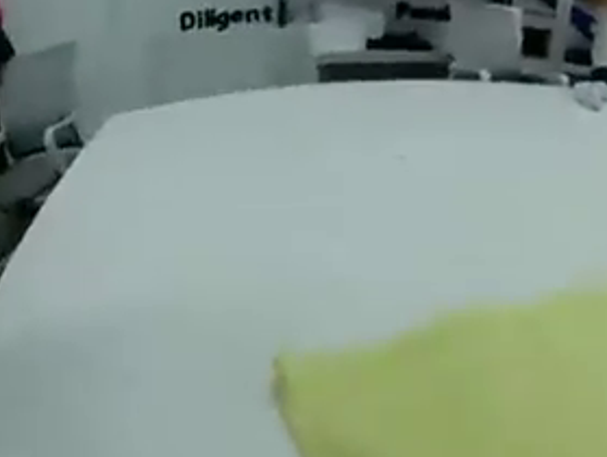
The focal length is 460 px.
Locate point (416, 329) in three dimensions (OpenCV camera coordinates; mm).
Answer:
(72, 65, 286)

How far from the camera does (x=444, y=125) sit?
2.404 ft

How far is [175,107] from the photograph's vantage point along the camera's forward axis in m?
1.008

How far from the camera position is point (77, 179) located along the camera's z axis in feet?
2.098

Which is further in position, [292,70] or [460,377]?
[292,70]

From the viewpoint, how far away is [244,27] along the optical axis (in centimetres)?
251.9

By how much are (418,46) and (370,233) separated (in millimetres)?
2123

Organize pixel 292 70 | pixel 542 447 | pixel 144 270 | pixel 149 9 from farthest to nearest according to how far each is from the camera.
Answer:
pixel 149 9
pixel 292 70
pixel 144 270
pixel 542 447

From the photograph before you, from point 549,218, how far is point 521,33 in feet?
7.697

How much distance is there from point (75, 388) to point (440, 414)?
23.4 cm

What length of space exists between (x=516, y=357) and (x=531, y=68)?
248.7 centimetres

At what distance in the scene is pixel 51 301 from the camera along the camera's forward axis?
1.188 ft

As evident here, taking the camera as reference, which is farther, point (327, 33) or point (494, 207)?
point (327, 33)

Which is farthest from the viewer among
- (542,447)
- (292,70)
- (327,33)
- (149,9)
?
(149,9)

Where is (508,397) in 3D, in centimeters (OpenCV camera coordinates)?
(11.1, 9.4, 22.6)

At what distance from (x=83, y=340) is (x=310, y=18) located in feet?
7.286

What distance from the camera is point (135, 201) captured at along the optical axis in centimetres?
53.1

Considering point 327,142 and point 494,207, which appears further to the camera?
point 327,142

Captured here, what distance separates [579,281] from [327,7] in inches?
87.90

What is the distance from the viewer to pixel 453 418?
8.58 inches

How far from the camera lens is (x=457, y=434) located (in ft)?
0.685

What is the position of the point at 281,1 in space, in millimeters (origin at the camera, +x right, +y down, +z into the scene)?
(-209, -1325, 2495)

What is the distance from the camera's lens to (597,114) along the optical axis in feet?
2.944
